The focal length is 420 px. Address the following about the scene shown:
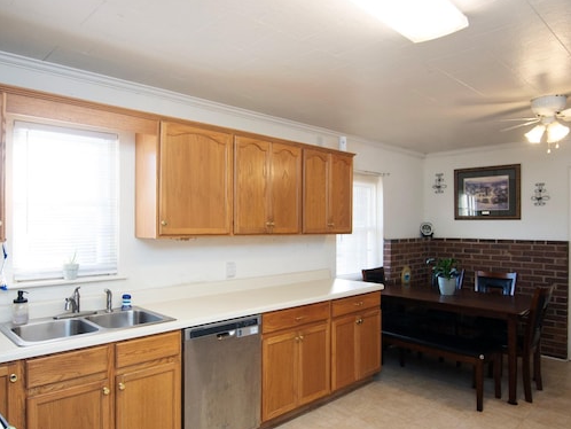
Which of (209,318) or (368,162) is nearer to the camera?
(209,318)

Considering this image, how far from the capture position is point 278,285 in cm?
375

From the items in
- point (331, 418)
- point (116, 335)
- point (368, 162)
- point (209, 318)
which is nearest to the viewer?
point (116, 335)

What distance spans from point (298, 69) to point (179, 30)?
0.81m

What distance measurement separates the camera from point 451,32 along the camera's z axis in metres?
2.01

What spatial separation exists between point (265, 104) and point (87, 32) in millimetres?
1543

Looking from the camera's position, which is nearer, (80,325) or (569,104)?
(80,325)

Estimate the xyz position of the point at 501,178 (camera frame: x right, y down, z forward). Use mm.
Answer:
(2514, -413, 5157)

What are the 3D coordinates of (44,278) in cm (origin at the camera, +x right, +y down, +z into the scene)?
(-143, 38, 239)

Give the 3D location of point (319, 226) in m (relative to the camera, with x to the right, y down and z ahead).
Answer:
(0.29, 0.11, 3.74)

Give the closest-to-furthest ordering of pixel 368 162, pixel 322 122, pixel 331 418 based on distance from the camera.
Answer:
pixel 331 418 → pixel 322 122 → pixel 368 162

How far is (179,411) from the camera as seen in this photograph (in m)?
2.32

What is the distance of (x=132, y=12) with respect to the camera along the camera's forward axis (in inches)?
75.0

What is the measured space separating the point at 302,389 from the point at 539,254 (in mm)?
3343

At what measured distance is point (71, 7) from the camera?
1842 millimetres

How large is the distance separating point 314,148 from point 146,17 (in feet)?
6.55

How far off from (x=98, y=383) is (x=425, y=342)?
2738 millimetres

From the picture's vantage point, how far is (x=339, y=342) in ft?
11.2

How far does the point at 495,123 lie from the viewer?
13.3 feet

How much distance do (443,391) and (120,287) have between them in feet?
9.36

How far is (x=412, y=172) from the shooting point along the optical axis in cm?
557

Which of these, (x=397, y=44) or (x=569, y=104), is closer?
(x=397, y=44)

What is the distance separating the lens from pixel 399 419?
314cm
